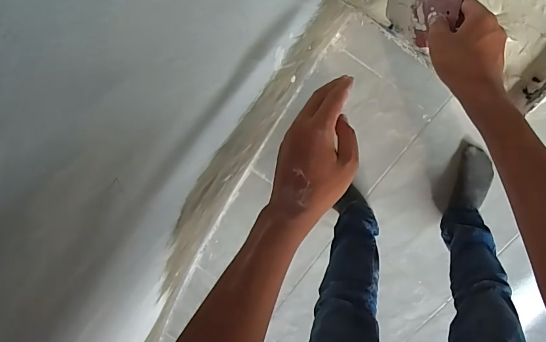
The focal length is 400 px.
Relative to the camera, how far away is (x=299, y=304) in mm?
1242

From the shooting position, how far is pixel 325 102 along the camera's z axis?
38.5 cm

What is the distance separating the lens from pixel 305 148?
1.225 feet

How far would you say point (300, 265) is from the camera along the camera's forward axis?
3.906 feet

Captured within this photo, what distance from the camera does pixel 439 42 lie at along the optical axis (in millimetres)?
334

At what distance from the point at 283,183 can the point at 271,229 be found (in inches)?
2.05

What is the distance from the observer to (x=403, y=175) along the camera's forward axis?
1.006m

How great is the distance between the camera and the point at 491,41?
314mm

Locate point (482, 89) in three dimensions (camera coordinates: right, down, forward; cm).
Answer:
(16.9, -7.5, 30.1)

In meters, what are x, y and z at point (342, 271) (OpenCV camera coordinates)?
(0.135, 0.196, 0.762)

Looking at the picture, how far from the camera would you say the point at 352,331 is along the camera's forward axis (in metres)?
0.593

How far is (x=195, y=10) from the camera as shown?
0.846 feet

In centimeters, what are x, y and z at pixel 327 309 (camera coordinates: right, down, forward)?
(8.9, 23.2, 64.7)
